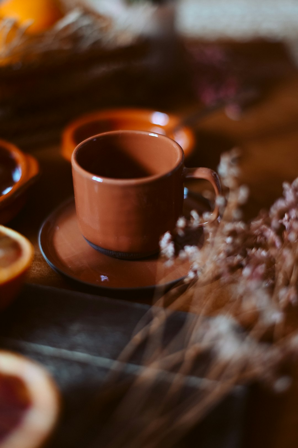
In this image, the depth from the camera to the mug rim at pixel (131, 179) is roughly 0.411 m.
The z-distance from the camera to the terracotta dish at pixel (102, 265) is 0.453 m.
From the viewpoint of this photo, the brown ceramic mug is 0.413 m away.
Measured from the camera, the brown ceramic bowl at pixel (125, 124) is 0.639 m away.
